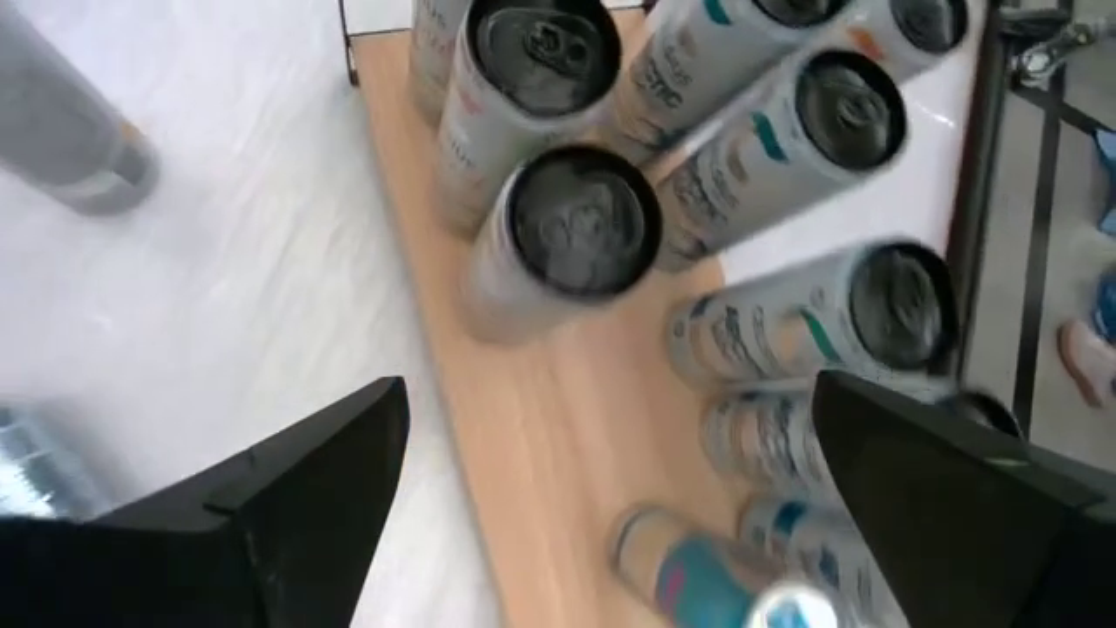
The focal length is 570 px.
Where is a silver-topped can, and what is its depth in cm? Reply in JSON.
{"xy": [808, 133], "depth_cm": 22.0}
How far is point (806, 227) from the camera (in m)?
0.466
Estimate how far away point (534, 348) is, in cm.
33.3
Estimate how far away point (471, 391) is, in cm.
32.1
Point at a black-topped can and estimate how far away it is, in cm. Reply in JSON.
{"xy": [855, 313], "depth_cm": 21.2}
